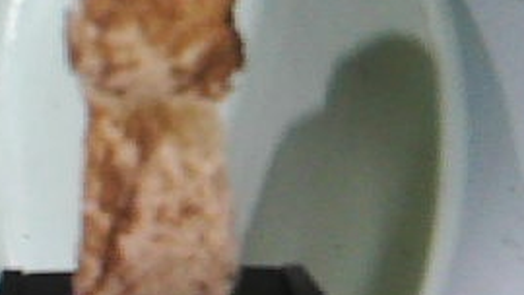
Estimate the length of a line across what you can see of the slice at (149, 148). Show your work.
True span ~ 1.3 cm
Edge pixels: (84, 148), (224, 148)
Span in the image = 224 - 84 = 140 px
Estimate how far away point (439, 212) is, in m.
0.167
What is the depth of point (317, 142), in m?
0.208
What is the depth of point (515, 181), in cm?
18.0
